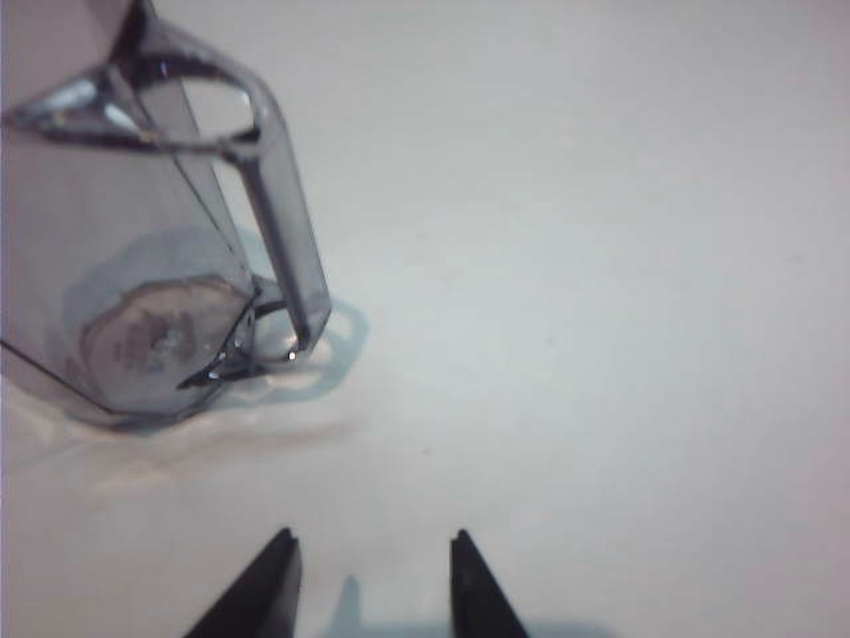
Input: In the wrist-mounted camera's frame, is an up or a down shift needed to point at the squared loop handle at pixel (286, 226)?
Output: Up.
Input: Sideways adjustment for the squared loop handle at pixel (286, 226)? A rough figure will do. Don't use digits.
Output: One inch left.
